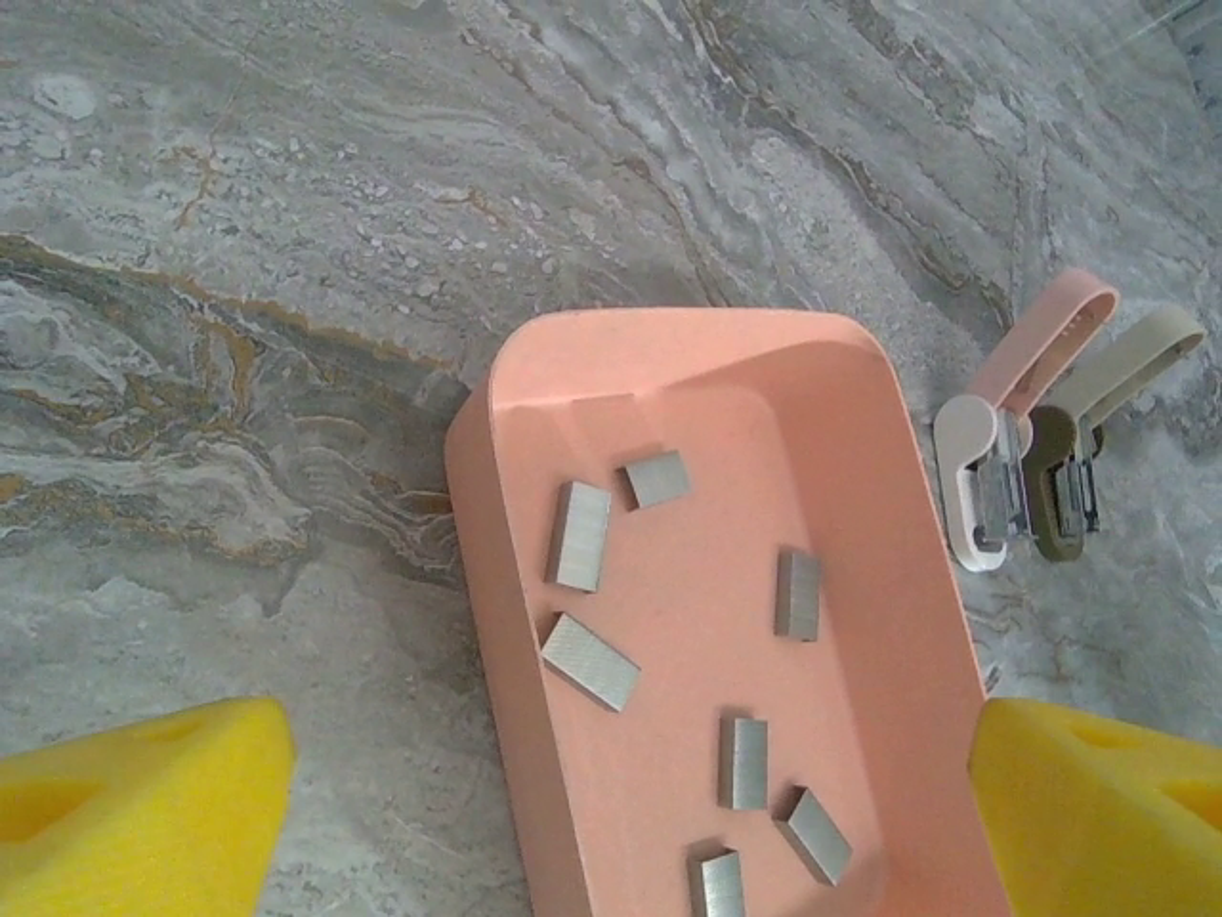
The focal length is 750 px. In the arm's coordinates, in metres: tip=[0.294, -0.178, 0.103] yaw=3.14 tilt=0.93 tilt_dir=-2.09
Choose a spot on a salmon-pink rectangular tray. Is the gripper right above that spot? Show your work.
Salmon-pink rectangular tray: pixel (778, 405)
Going straight down, the gripper lands at: (407, 728)
Gap right in the image ≈ 0.110 m
Gap up in the image ≈ 0.098 m
Image right, in the arm's axes = (cos(yaw), sin(yaw)) = (cos(3.14), sin(3.14)) = (-1.000, 0.002)
Image up, in the arm's axes = (-sin(yaw), cos(yaw)) = (-0.002, -1.000)
Move = gap right × image right + gap up × image up = 0.110 × (-1.000, 0.002) + 0.098 × (-0.002, -1.000) = (-0.110, -0.098) m
Target = tip + move = (0.294, -0.178) + (-0.110, -0.098) = (0.184, -0.276) m
Length of the move = √((-0.110)² + (-0.098)²) = 0.147 m
Lined up (within 0.02 m)? 0.147 ≥ 0.02, so no
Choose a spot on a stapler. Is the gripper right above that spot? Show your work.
Stapler: pixel (982, 428)
Going straight down, the gripper lands at: (407, 728)
Gap right in the image ≈ 0.200 m
Gap up in the image ≈ 0.104 m
Image right, in the arm's axes = (cos(yaw), sin(yaw)) = (cos(3.14), sin(3.14)) = (-1.000, 0.002)
Image up, in the arm's axes = (-sin(yaw), cos(yaw)) = (-0.002, -1.000)
Move = gap right × image right + gap up × image up = 0.200 × (-1.000, 0.002) + 0.104 × (-0.002, -1.000) = (-0.200, -0.104) m
Target = tip + move = (0.294, -0.178) + (-0.200, -0.104) = (0.094, -0.282) m
Length of the move = √((-0.200)² + (-0.104)²) = 0.225 m
Lined up (within 0.02 m)? 0.225 ≥ 0.02, so no
